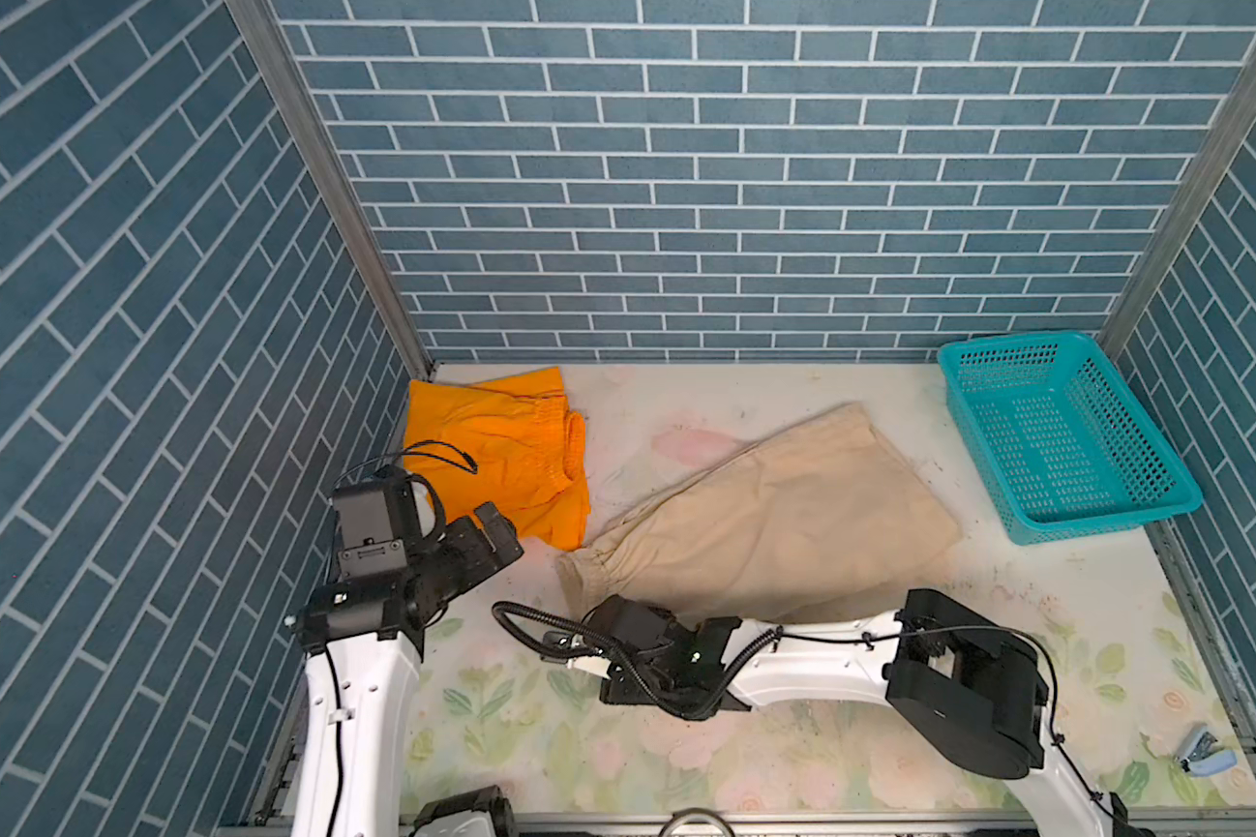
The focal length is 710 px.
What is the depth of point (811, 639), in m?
0.592
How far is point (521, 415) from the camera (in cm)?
110.0
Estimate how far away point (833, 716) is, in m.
0.861
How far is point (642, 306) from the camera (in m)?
1.197
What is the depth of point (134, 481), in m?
0.675
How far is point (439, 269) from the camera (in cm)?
113.9
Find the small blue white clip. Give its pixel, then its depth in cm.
(1196, 760), 81.4 cm
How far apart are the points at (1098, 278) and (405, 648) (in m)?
1.112
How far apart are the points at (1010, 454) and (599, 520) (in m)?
0.647
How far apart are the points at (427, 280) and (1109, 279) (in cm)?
109.8
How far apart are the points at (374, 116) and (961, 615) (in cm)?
94.9
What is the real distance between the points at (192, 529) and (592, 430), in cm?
55.1
